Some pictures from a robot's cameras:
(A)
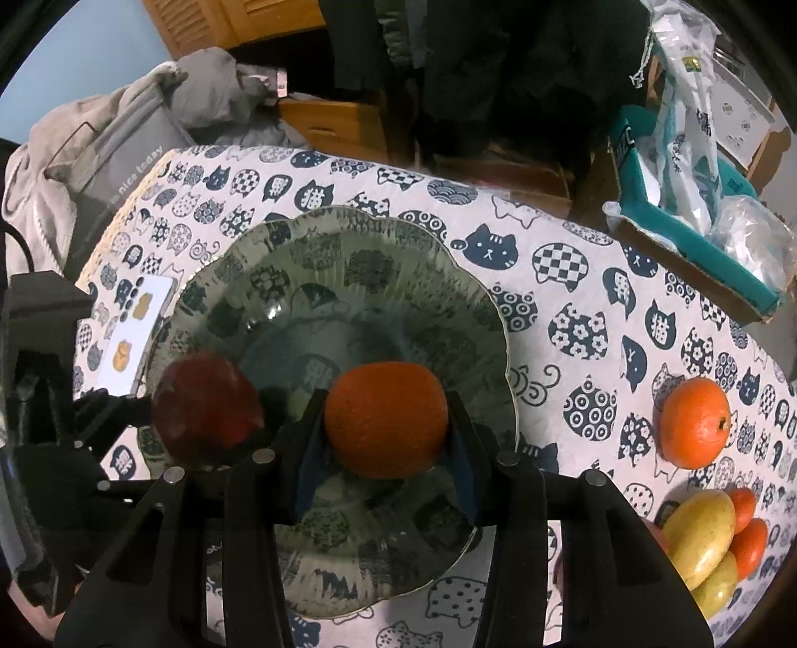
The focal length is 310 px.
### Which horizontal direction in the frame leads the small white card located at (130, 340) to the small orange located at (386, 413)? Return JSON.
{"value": "right"}

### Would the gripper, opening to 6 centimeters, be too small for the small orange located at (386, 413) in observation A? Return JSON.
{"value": false}

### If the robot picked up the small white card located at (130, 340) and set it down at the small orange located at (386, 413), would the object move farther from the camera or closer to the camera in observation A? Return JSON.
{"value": "closer"}

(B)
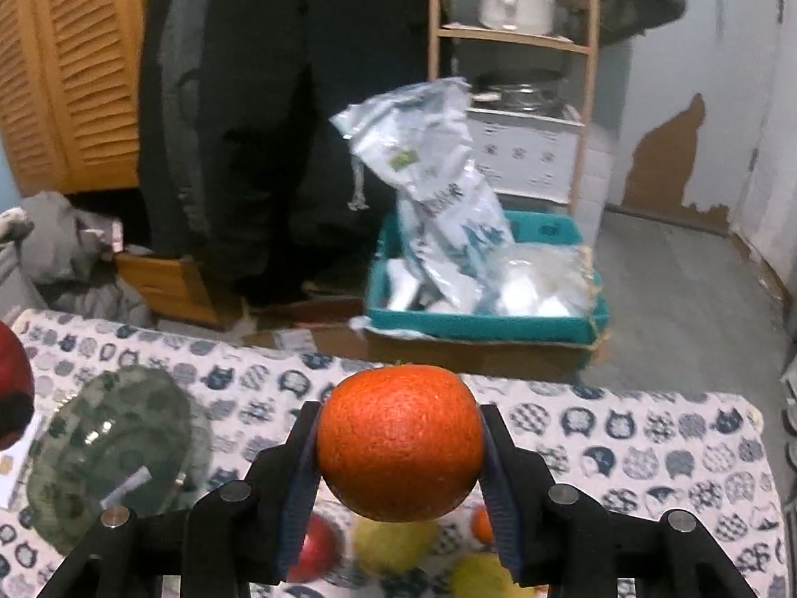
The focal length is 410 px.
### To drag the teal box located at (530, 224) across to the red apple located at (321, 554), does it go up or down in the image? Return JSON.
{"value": "down"}

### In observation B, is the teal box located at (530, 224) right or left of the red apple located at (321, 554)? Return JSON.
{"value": "right"}

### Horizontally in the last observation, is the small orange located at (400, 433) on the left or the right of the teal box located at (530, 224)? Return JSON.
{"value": "left"}

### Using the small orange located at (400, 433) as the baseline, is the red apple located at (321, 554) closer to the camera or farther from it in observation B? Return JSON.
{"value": "farther"}

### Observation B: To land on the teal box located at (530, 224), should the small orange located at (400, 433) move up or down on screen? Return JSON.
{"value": "up"}

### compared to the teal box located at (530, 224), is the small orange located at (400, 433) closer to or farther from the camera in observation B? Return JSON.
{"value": "closer"}

